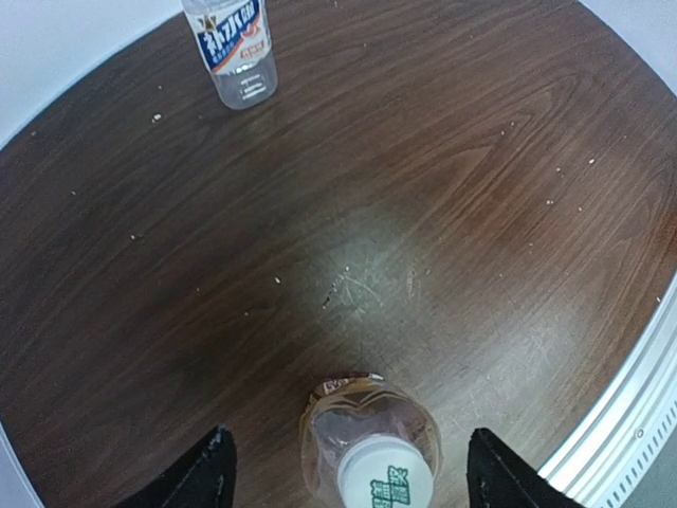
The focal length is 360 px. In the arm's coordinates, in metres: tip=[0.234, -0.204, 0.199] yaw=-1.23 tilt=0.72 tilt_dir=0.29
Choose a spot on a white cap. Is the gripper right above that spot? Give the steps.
White cap: at (384, 468)
Going straight down, the gripper lands at: (340, 398)
Offset right in the image ≈ 0.011 m
Offset up in the image ≈ -0.008 m
Image right, in the arm's axes = (cos(yaw), sin(yaw)) = (cos(-1.23), sin(-1.23)) = (0.334, -0.942)
Image up, in the arm's axes = (-sin(yaw), cos(yaw)) = (0.942, 0.334)
Move = offset right × image right + offset up × image up = 0.011 × (0.334, -0.942) + (-0.008) × (0.942, 0.334) = (-0.004, -0.013) m
Target = tip + move = (0.234, -0.204) + (-0.004, -0.013) = (0.230, -0.217) m
Length of the move = √((-0.004)² + (-0.013)²) = 0.014 m
Lined up (within 0.02 m)? 0.014 < 0.02, so yes
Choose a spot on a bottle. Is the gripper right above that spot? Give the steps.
Bottle: at (231, 31)
Going straight down, the gripper lands at: (340, 398)
Offset right in the image ≈ -0.096 m
Offset up in the image ≈ 0.272 m
Image right, in the arm's axes = (cos(yaw), sin(yaw)) = (cos(-1.23), sin(-1.23)) = (0.334, -0.942)
Image up, in the arm's axes = (-sin(yaw), cos(yaw)) = (0.942, 0.334)
Move = offset right × image right + offset up × image up = -0.096 × (0.334, -0.942) + 0.272 × (0.942, 0.334) = (0.224, 0.181) m
Target = tip + move = (0.234, -0.204) + (0.224, 0.181) = (0.458, -0.023) m
Length of the move = √(0.224² + 0.181²) = 0.288 m
Lined up (within 0.02 m)? 0.288 ≥ 0.02, so no
